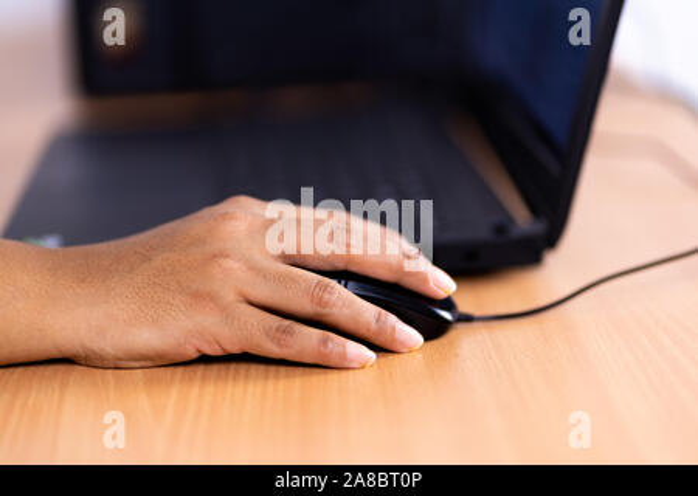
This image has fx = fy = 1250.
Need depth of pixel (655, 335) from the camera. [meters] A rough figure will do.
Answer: Roughly 0.55 meters
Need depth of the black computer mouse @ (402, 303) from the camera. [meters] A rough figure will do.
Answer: Roughly 0.53 meters
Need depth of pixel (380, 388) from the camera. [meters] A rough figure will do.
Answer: Roughly 0.51 meters
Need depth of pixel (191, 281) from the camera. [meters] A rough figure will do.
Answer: Roughly 0.53 meters
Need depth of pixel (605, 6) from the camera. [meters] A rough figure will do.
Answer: Roughly 0.55 meters
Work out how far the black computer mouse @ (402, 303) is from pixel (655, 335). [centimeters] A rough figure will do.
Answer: Roughly 11 centimeters
